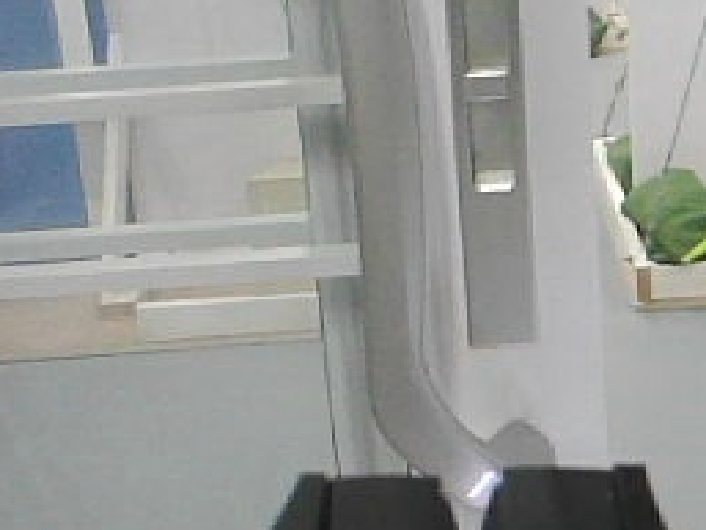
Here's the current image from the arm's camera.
Straight-line distance, the long metal lock plate at (490,61) to the point at (413,113): 5.6 centimetres.
The distance between the camera and the long metal lock plate at (490,61) comes out to 49.3 centimetres.
Looking through the camera, the point at (320,91) is about 50.6 centimetres away.
The point at (427,48) lies at roughly 48.8 centimetres from the camera.
As the crow flies, the point at (501,457) to the point at (427,48) is 16.2 centimetres.
